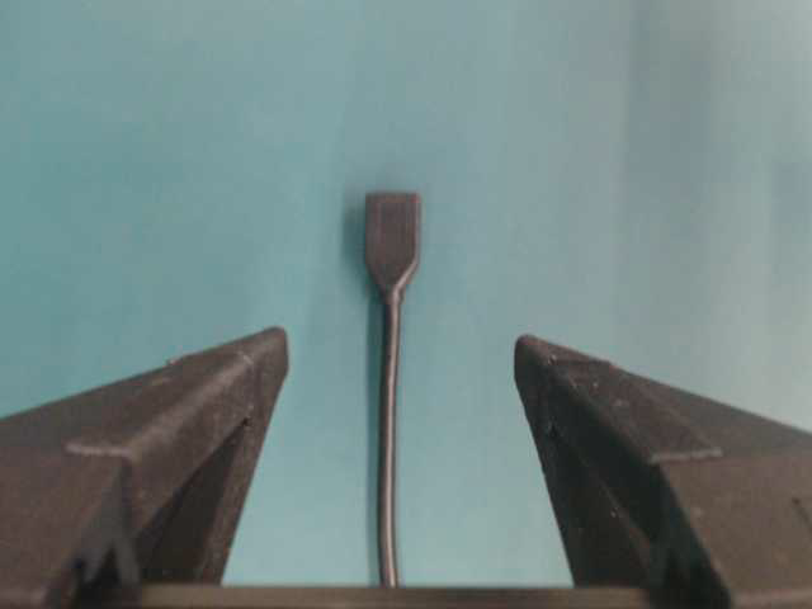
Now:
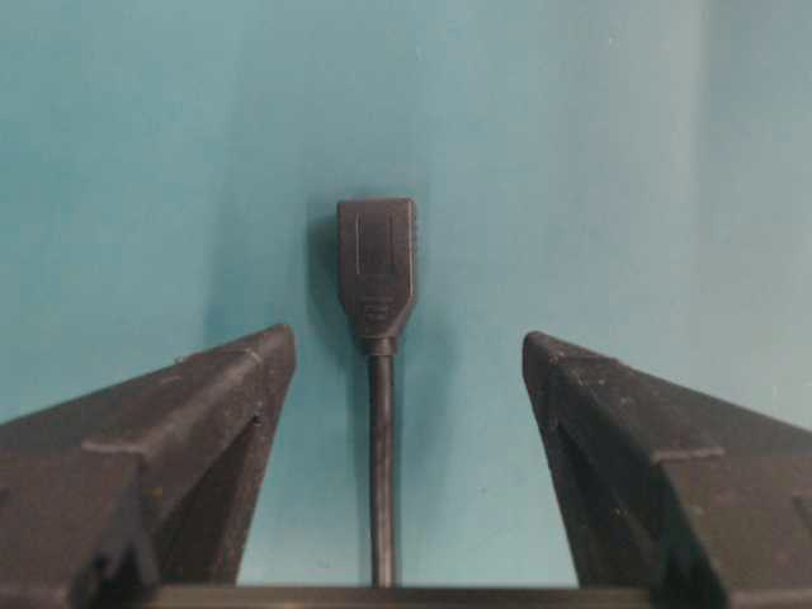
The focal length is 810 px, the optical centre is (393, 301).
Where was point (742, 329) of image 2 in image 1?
[651, 300]
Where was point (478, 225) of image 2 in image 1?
[464, 217]
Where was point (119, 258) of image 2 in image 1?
[206, 227]
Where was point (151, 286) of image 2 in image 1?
[228, 248]
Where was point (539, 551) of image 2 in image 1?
[502, 455]
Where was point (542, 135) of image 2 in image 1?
[511, 157]
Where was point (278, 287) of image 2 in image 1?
[319, 254]
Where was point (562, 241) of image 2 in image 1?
[523, 232]
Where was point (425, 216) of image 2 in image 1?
[426, 209]
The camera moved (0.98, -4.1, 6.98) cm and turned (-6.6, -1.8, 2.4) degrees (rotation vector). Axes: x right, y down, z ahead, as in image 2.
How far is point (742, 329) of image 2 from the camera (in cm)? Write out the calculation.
Same point in image 1: (651, 300)
Lens distortion: small
Without the rotation = (651, 300) rotated by (6.6, 1.8, -2.4) degrees = (679, 194)
Parallax in y = 194 − 329 = -135 px
Pixels from centre = 194 − 301 = -107 px
Depth = (focal length × move down − pixels from centre × move ahead) / parallax = (810 × (-4.1) − (-107) × 6.98) / (-135) = (-3321 − (-746.86)) / (-135) = -2574.14 / (-135) = 19.1 cm
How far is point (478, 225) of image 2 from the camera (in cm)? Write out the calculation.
Same point in image 1: (464, 217)
Lens distortion: small
Without the rotation = (464, 217) rotated by (6.6, 1.8, -2.4) degrees = (486, 117)
Parallax in y = 117 − 225 = -108 px
Pixels from centre = 117 − 301 = -184 px
Depth = (focal length × move down − pixels from centre × move ahead) / parallax = (810 × (-4.1) − (-184) × 6.98) / (-108) = (-3321 − (-1284.32)) / (-108) = -2036.68 / (-108) = 18.9 cm
